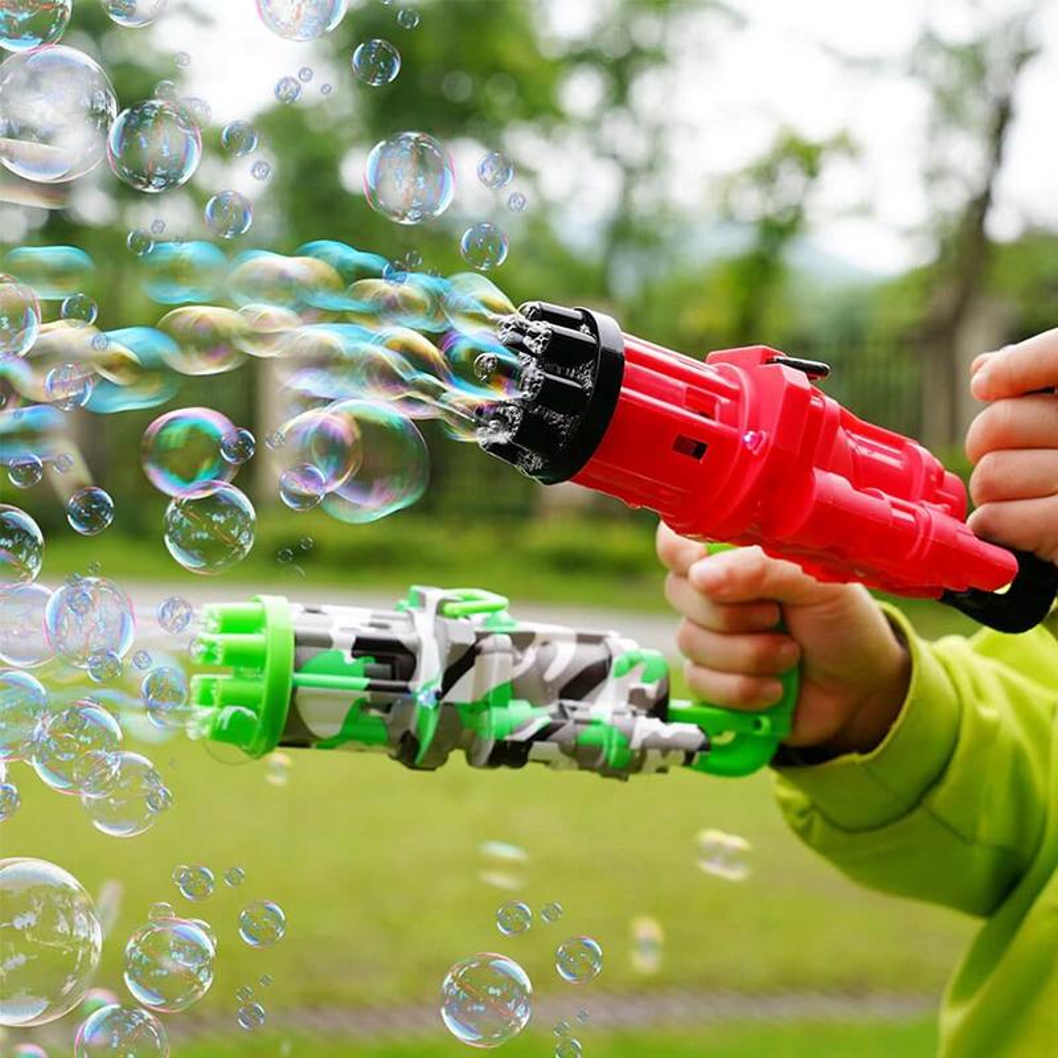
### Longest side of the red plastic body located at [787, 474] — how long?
roughly 15.0 centimeters

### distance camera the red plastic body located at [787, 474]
roughly 81.0 centimeters

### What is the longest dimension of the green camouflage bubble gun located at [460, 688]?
roughly 22.7 centimeters

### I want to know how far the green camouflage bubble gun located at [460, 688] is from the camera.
roughly 88.6 centimeters

